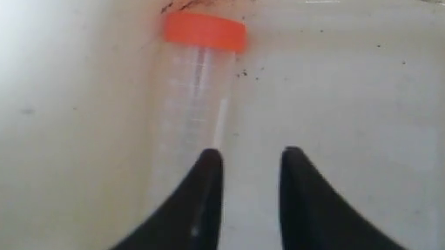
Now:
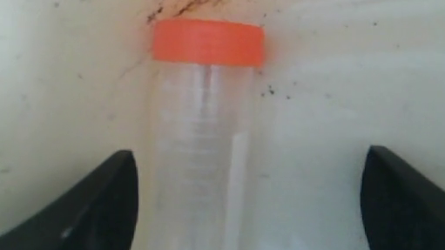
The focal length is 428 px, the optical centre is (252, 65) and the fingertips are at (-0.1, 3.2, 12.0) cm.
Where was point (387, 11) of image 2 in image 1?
[330, 23]
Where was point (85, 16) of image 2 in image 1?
[127, 3]
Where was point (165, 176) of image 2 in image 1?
[168, 127]
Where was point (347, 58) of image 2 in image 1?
[300, 53]
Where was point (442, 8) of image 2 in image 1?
[366, 24]
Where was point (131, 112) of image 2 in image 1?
[143, 78]
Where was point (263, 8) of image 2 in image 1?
[242, 12]
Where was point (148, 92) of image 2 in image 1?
[155, 65]
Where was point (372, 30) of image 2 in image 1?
[318, 36]
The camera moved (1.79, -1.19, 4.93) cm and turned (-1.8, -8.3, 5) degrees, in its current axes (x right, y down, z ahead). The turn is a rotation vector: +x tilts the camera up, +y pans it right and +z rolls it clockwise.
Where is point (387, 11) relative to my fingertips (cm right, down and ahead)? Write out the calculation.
Same point in image 1: (330, 23)
Lens distortion: small, but the point shifts too little to triangulate reliably
Estimated depth: about 12.7 cm
Right of the camera = (x - centre x) * depth / focal length = (387 - 252) * 12.7 / 428 = 4.0 cm
Down from the camera = (y - centre y) * depth / focal length = (11 - 65) * 12.7 / 428 = -1.6 cm
From the fingertips = (right, down, depth) - fingertips = (4.0, -1.6, 12.7) - (-0.1, 3.2, 12.0) = (4.1, -4.8, 0.7) cm
Between the fingers? no
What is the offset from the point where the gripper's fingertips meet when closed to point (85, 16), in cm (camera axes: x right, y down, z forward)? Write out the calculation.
Same point in image 1: (127, 3)
Lens distortion: small
With the camera's turn undone = (127, 3) rotated by (1.8, 8.3, -5) degrees = (186, 0)
Parallax in x = 186 - 85 = 101 px
Pixels from centre = 186 - 252 = -66 px
Depth = (focal length * move right - pixels from centre * move ahead) / parallax = (428 * 1.79 - (-66) * 4.93) / 101 = (766.12 - (-325.38)) / 101 = 1091.5 / 101 = 10.8 cm
Right of the camera = (x - centre x) * depth / focal length = (85 - 252) * 10.8 / 428 = -4.2 cm
Down from the camera = (y - centre y) * depth / focal length = (16 - 65) * 10.8 / 428 = -1.2 cm
From the fingertips = (right, down, depth) - fingertips = (-4.2, -1.2, 10.8) - (-0.1, 3.2, 12.0) = (-4.1, -4.4, -1.2) cm
Between the fingers? no
